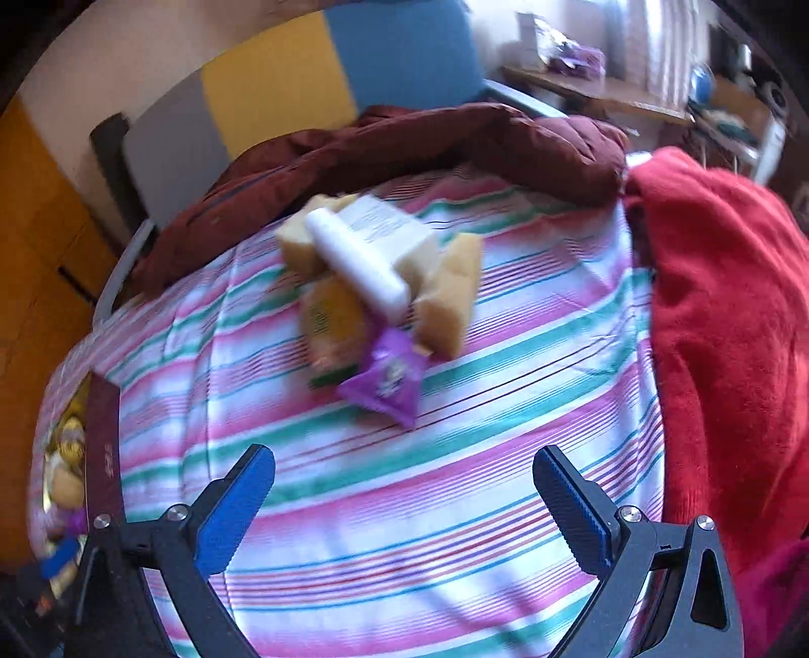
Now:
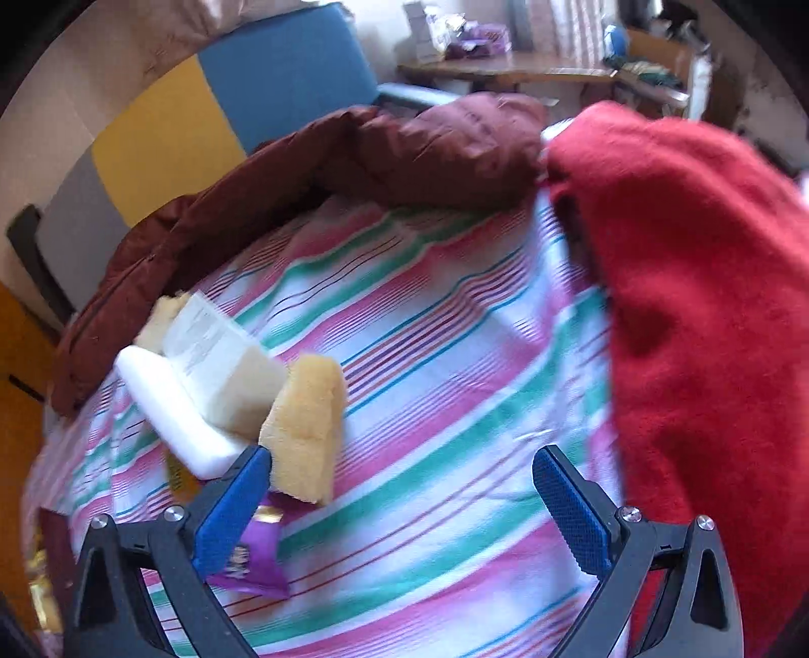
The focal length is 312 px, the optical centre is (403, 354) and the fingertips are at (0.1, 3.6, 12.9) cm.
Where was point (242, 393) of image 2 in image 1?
[418, 262]
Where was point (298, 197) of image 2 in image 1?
[435, 156]
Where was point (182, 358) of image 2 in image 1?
[361, 232]
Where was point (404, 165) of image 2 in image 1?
[540, 156]
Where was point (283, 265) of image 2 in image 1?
[427, 200]
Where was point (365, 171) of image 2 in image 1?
[508, 153]
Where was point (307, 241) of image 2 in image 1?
[448, 188]
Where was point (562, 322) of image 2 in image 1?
[626, 276]
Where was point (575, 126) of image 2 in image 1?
[651, 161]
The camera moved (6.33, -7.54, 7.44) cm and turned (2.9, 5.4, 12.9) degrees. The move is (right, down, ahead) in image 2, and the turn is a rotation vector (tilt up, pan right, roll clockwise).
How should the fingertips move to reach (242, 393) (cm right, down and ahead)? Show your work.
In image 1: (418, 262)
Lens distortion: too large to triangulate
Depth by eye ≈ 15.2 cm
Right of the camera ≈ -8.7 cm
Down from the camera ≈ 2.1 cm
Offset = (right, down, depth) − fingertips = (-8.7, 2.1, 15.2) − (0.1, 3.6, 12.9) = (-8.8, -1.5, 2.3) cm
Between the fingers? no
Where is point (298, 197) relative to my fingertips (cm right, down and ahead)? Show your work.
In image 1: (435, 156)
Lens distortion: too large to triangulate
Depth by eye ≈ 27.0 cm
Right of the camera ≈ -10.5 cm
Down from the camera ≈ -15.7 cm
Offset = (right, down, depth) − fingertips = (-10.5, -15.7, 27.0) − (0.1, 3.6, 12.9) = (-10.6, -19.3, 14.1) cm
Between the fingers? no
